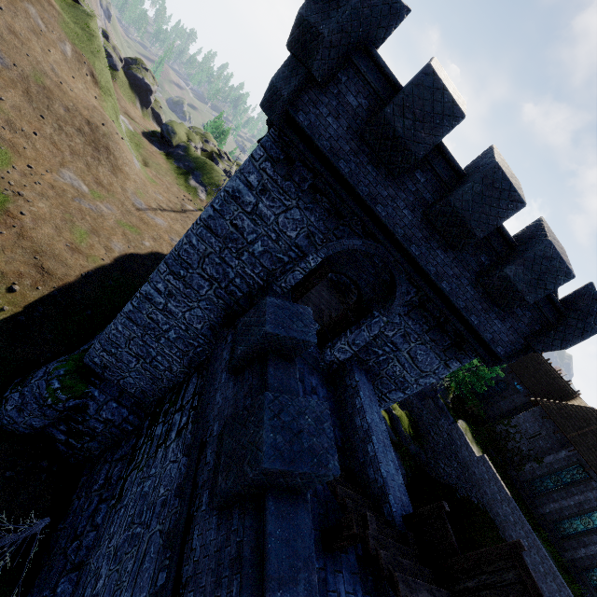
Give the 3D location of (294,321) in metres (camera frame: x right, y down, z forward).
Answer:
(-0.11, 0.58, 7.53)

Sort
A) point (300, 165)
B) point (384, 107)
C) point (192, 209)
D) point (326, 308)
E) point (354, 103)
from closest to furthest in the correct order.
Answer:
point (384, 107) < point (354, 103) < point (300, 165) < point (326, 308) < point (192, 209)

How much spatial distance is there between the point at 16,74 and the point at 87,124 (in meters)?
4.53

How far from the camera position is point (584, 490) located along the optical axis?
24.3m

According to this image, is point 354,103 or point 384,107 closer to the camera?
point 384,107

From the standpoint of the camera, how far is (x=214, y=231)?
9242 millimetres

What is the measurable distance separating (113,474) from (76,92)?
3003 cm

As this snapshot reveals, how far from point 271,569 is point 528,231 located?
377 inches

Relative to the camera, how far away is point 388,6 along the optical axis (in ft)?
20.0

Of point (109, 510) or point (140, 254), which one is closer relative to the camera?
point (109, 510)

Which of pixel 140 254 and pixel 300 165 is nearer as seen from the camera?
pixel 300 165

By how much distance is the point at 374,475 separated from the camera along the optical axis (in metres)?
7.90

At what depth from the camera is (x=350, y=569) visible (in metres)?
6.40

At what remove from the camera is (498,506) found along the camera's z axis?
24.2 m

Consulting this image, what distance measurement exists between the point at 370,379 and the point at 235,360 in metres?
5.84

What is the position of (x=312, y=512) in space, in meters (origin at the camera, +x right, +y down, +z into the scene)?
(0.30, 4.73, 6.59)

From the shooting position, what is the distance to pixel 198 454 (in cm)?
706

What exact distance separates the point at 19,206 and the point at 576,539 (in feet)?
149

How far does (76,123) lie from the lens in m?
23.5

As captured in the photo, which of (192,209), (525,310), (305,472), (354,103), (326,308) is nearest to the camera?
(305,472)

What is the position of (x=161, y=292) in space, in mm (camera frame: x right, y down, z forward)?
(-4778, -212, 10438)

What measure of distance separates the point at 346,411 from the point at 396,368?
8.33 feet

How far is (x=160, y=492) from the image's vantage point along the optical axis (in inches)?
330
